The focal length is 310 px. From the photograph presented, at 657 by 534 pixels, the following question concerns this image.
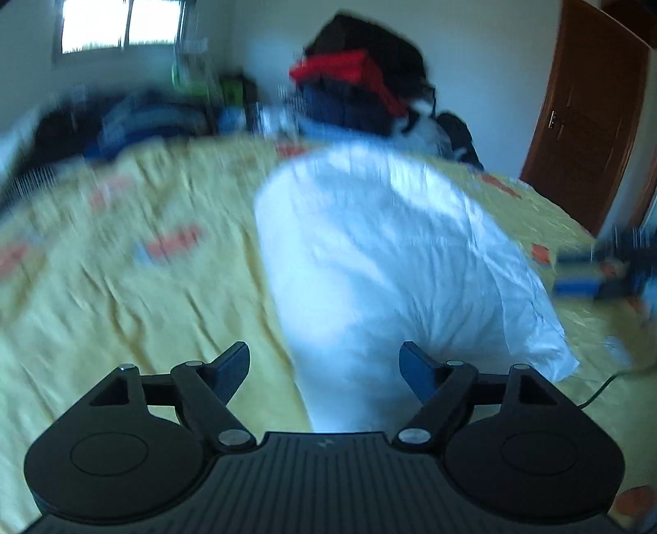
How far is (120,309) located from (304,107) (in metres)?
1.586

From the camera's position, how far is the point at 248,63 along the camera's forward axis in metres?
2.213

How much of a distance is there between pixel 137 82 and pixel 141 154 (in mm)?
1843

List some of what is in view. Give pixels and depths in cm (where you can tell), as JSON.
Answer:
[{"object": "yellow bedsheet", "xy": [136, 296], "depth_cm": 24.6}, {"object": "brown door", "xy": [591, 111]}, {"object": "white garment", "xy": [382, 255]}, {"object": "thin cable", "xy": [608, 382]}]

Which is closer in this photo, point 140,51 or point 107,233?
point 107,233

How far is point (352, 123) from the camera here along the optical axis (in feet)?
4.873

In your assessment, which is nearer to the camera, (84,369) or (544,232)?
(84,369)

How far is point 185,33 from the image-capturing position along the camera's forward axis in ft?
5.517

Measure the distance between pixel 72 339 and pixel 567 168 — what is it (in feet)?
8.947

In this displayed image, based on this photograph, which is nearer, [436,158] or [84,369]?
[84,369]

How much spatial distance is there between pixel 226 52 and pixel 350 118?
174.4 centimetres

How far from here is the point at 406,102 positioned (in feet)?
5.280

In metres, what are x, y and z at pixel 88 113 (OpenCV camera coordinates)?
(-0.648, -0.441, 0.568)

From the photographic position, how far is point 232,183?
18.09 inches

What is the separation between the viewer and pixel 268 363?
0.709 ft

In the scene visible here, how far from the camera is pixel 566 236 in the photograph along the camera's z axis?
22.17 inches

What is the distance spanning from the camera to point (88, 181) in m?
0.452

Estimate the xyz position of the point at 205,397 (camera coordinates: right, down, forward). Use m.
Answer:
(-0.033, 0.034, 0.076)
